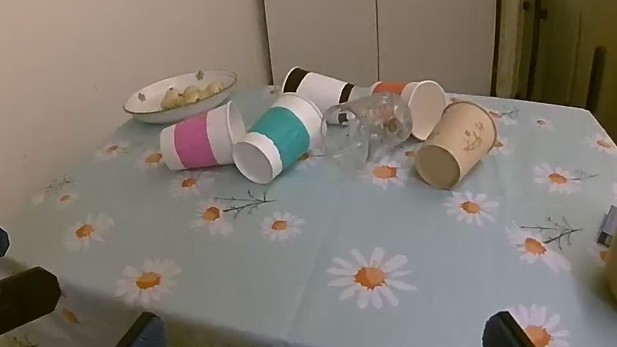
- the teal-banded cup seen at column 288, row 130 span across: 2.4 inches.
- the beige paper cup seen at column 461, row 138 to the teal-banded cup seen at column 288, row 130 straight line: 7.0 inches.
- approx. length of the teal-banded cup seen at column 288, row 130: 4.3 inches.
